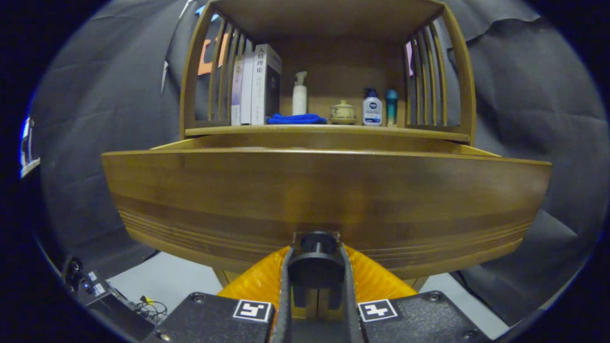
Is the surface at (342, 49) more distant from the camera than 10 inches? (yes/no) yes
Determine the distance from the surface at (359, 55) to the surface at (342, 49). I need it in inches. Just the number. 2.5
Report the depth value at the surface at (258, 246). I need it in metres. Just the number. 0.158
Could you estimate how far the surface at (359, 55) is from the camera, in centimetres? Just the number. 54.0
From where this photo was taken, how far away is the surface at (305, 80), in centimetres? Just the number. 59.2
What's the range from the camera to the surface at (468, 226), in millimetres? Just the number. 136
